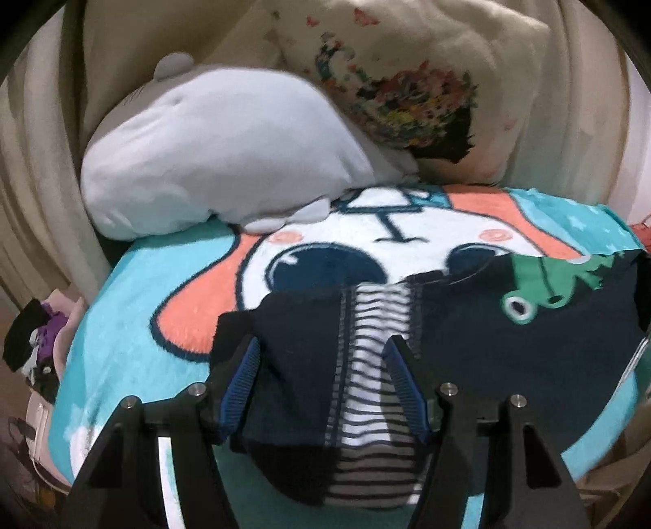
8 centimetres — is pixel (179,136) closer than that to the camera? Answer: No.
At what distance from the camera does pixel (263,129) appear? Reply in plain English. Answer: 20.9 centimetres from the camera.
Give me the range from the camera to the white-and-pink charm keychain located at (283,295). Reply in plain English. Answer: I can't find the white-and-pink charm keychain in this picture.
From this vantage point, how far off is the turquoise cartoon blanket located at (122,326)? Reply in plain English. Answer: Somewhere near 16.9 centimetres.
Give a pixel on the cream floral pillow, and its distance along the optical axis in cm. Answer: (427,81), 19.9 centimetres
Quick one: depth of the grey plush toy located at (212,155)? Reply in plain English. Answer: It's roughly 20.4 centimetres from the lens.
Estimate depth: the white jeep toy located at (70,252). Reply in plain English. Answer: I don't see the white jeep toy anywhere in the frame.
